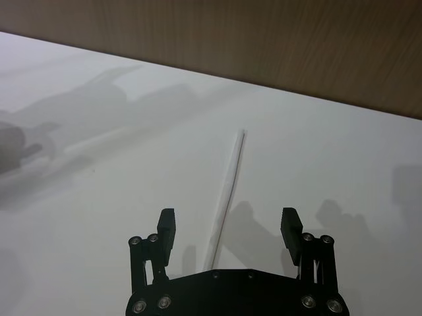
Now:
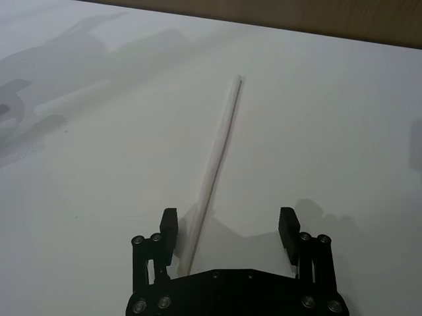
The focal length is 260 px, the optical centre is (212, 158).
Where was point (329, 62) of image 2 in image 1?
[318, 120]
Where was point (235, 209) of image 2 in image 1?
[242, 246]
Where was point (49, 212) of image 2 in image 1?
[78, 245]
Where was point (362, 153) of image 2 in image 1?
[348, 200]
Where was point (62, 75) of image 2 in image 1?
[88, 120]
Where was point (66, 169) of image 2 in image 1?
[93, 206]
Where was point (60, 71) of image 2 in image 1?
[86, 116]
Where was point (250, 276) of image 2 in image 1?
on the gripper
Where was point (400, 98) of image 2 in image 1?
[377, 154]
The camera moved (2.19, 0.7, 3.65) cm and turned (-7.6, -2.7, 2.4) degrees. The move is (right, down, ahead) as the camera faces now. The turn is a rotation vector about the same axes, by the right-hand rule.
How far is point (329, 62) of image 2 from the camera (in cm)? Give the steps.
Match in image 1: (318, 120)
Lens distortion: small
Without the rotation = (318, 120) rotated by (7.6, 2.7, -2.4) degrees = (334, 78)
Parallax in y = 78 - 62 = 16 px
Pixels from centre = 78 - 158 = -80 px
Depth = (focal length × move down - pixels from centre × move ahead) / parallax = (260 × 0.7 - (-80) × 3.65) / 16 = (182 - (-292)) / 16 = 474 / 16 = 29.6 cm
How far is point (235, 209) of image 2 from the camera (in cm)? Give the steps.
Match in image 1: (242, 246)
Lens distortion: small
Without the rotation = (242, 246) rotated by (7.6, 2.7, -2.4) degrees = (256, 208)
Parallax in x = 256 - 235 = 21 px
Pixels from centre = 256 - 212 = 44 px
Depth = (focal length × move right - pixels from centre × move ahead) / parallax = (260 × 2.19 - 44 × 3.65) / 21 = (569.4 - 160.6) / 21 = 408.8 / 21 = 19.5 cm
